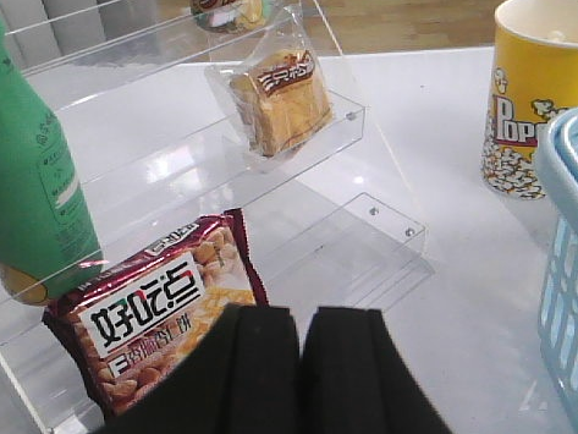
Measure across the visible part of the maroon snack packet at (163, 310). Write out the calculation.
True size ≈ 13.1 cm
Endpoints: (77, 363), (249, 259)
Size in pixels = √((249 - 77)² + (363 - 259)²) = 201 px
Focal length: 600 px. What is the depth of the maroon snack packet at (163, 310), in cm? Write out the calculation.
Depth = focal length · true size / size in pixels = 600 · 13.1 / 201 = 39.1 cm
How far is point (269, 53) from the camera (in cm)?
48.6
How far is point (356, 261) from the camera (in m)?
0.56
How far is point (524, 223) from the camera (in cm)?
59.8
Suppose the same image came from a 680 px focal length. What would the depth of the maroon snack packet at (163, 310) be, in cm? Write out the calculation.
Depth = focal length · true size / size in pixels = 680 · 13.1 / 201 = 44.3 cm
